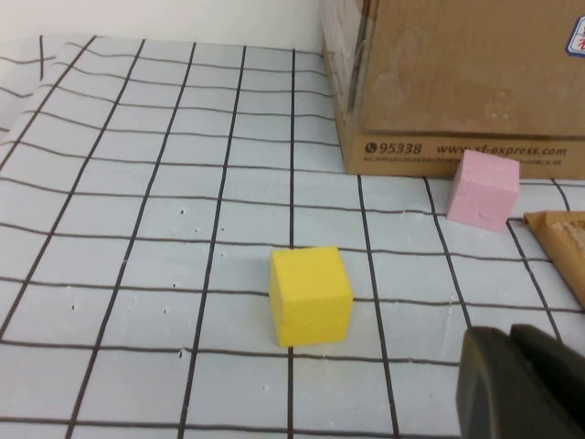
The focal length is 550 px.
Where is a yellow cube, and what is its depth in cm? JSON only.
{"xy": [311, 294], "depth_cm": 27.8}
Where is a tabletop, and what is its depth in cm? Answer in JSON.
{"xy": [138, 230], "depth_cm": 36.2}
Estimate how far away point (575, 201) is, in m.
0.409
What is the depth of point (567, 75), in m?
0.347
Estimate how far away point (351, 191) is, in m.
0.408
